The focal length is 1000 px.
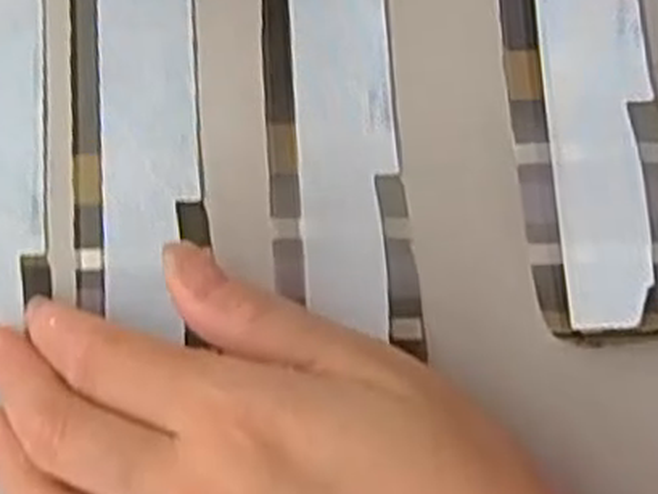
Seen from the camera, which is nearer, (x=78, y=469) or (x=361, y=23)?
(x=78, y=469)

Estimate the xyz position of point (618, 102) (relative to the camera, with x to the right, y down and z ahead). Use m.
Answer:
(0.074, -0.039, 0.272)

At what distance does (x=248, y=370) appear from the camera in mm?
225

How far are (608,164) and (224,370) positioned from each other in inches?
4.55

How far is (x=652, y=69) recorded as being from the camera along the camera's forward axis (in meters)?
0.274

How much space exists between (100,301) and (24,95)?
6.1 centimetres

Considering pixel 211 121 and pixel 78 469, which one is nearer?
pixel 78 469

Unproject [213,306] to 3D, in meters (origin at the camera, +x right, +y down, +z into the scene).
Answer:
(-0.027, 0.014, 0.236)

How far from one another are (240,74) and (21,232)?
0.074 metres

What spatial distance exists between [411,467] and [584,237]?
8.5 centimetres

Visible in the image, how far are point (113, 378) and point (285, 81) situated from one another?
0.317 ft

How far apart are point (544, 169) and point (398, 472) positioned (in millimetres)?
97

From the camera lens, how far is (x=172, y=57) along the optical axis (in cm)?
27.2

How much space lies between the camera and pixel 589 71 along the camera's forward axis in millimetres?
274

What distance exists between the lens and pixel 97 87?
27.1 centimetres

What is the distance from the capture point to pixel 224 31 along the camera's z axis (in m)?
0.273

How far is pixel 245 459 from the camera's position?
8.38 inches

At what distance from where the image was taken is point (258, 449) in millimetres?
213

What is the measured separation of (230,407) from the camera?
0.708 ft

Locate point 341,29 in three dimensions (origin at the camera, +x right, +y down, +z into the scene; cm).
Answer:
(0.3, -6.0, 27.7)
